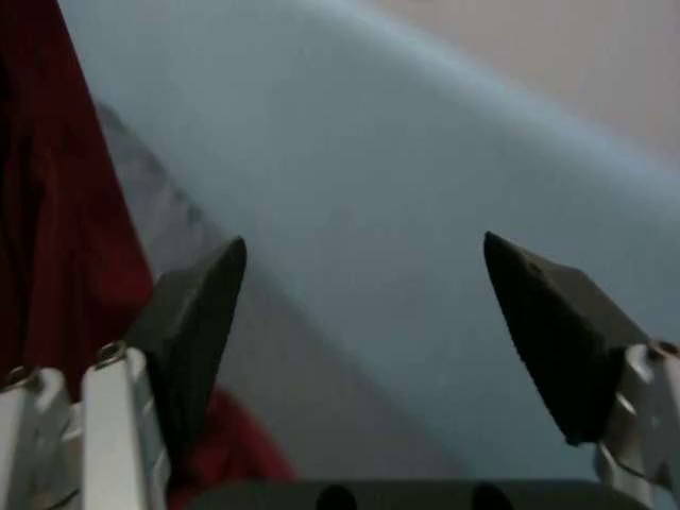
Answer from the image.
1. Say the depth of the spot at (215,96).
64.4 centimeters
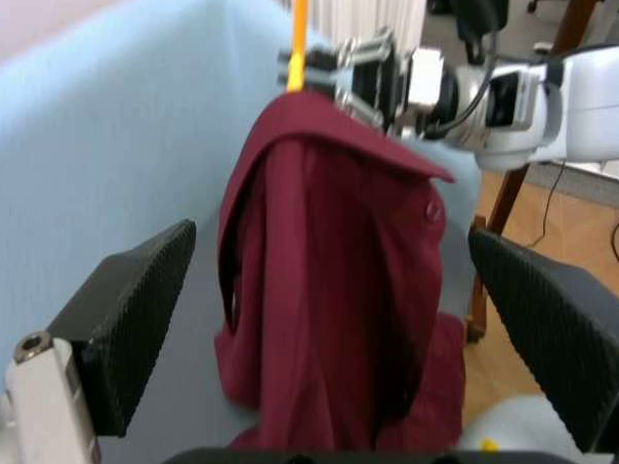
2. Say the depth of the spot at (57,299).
53.3 centimeters
